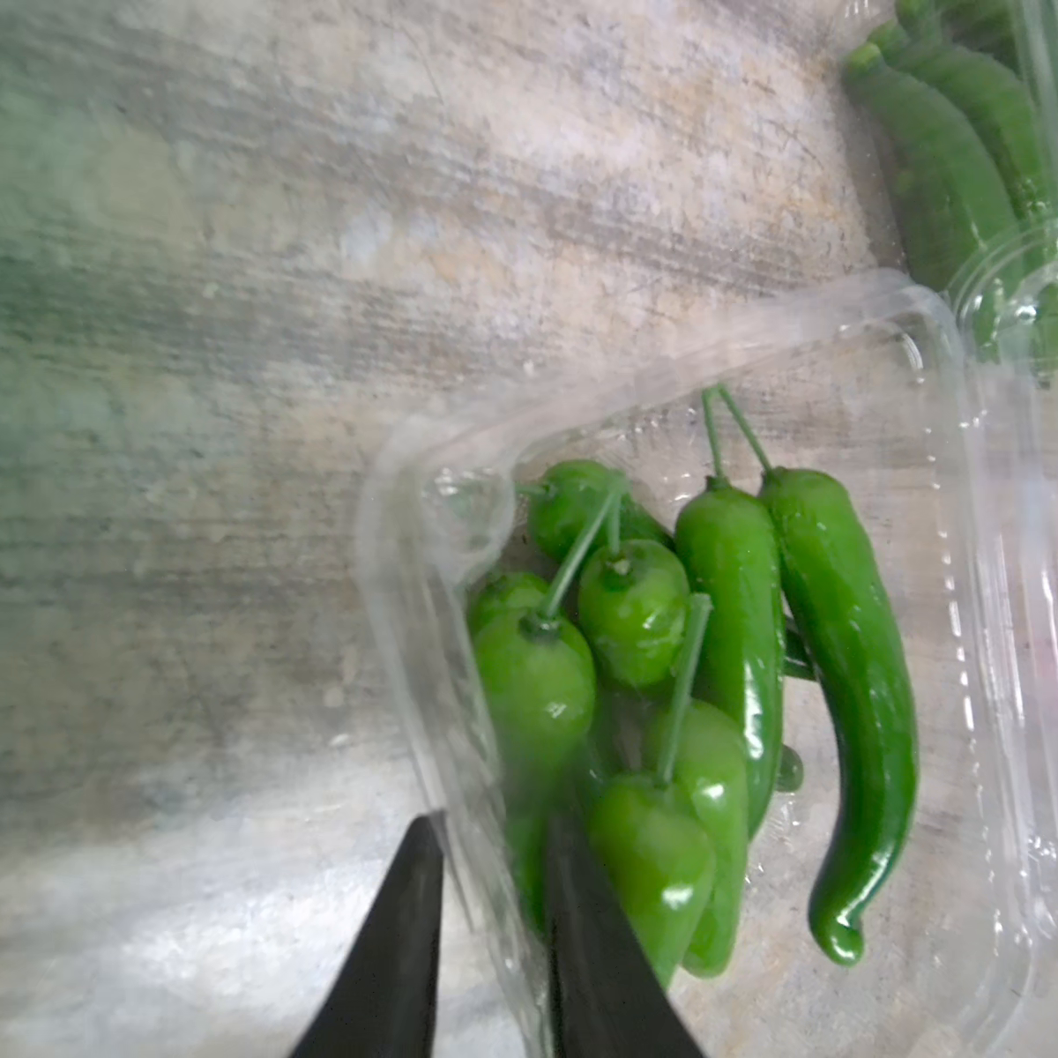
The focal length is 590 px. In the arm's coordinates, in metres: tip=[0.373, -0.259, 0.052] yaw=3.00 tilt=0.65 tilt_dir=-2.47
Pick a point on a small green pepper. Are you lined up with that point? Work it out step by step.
Small green pepper: at (632, 592)
Spot straight below the gripper: (411, 756)
Error right in the image ≈ 0.033 m
Error up in the image ≈ 0.036 m
Image right, in the arm's axes = (cos(yaw), sin(yaw)) = (cos(3.00), sin(3.00)) = (-0.990, 0.141)
Image up, in the arm's axes = (-sin(yaw), cos(yaw)) = (-0.141, -0.990)
Move = error right * image right + error up * image up = 0.033 * (-0.990, 0.141) + 0.036 * (-0.141, -0.990) = (-0.038, -0.031) m
New position = tip + move = (0.373, -0.259) + (-0.038, -0.031) = (0.335, -0.290) m
Length of the move = sqrt((-0.038)^2 + (-0.031)^2) = 0.049 m
Lined up (within 0.02 m)? 0.049 >= 0.02, so no
